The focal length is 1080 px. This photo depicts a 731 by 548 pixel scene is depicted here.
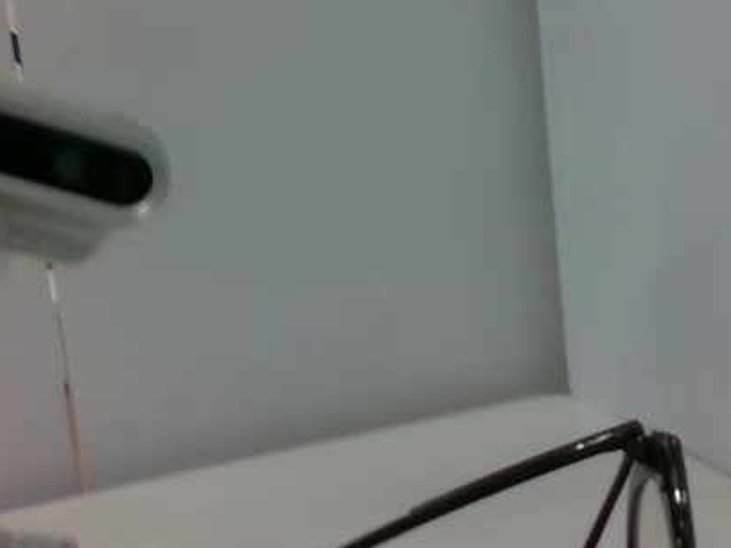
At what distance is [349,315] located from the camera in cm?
80.4

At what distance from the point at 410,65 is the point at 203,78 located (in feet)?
0.504

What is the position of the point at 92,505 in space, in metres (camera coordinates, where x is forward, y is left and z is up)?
(0.735, 0.180, -0.153)

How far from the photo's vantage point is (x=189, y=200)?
2.413 ft

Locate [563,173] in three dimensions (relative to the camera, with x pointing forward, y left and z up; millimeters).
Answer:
(820, -150, 76)

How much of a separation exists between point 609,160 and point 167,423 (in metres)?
0.356

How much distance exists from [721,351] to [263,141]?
0.330m

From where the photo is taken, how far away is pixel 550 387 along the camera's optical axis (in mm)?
891

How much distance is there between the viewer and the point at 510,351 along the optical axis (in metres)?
0.872

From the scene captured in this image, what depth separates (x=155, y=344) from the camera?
2.448 feet

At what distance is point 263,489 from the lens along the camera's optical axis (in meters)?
0.738

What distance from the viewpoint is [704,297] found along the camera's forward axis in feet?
2.224

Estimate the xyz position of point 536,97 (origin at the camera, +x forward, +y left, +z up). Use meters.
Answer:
(0.829, -0.131, 0.135)

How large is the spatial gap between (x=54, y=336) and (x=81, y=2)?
216 millimetres

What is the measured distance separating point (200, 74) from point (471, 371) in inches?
12.49

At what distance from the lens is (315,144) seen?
0.764 m

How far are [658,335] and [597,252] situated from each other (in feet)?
0.279

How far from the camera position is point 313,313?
0.791 m
